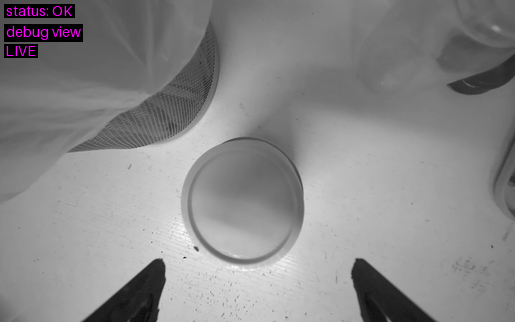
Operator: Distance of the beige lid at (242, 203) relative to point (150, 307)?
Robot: 6.4 cm
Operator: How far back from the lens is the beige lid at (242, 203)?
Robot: 12.2 cm
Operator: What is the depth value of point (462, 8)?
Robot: 19.6 cm
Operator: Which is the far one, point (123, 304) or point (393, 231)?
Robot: point (393, 231)
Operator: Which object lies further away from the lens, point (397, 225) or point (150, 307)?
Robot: point (397, 225)
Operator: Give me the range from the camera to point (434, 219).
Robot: 21.8 cm
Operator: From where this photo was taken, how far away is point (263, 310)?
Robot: 25.2 cm
